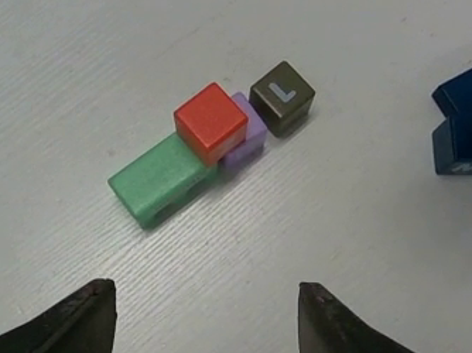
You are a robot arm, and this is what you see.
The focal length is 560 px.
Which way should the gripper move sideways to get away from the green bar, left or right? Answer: right
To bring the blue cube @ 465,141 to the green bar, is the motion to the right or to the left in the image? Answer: left
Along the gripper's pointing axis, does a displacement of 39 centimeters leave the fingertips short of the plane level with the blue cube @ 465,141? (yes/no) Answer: no
